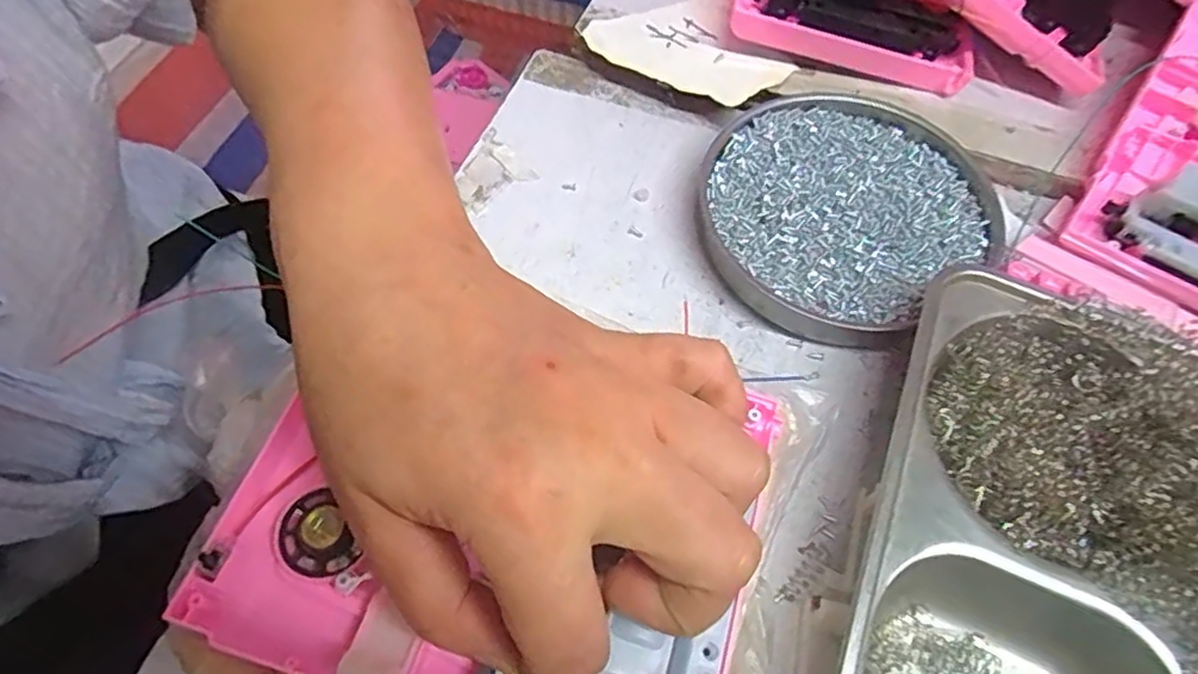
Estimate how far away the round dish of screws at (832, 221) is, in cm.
33.0
